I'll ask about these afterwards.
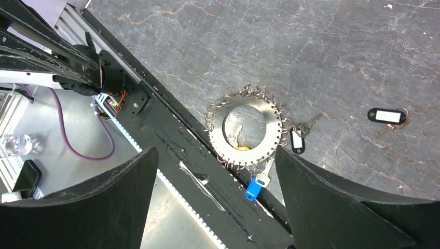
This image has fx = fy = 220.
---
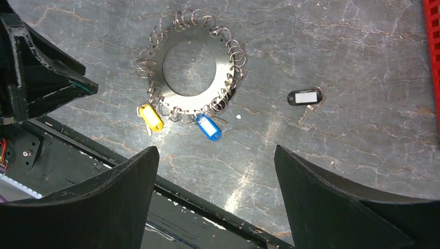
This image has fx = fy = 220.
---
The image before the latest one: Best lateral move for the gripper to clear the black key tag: left.
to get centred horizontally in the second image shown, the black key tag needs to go left.
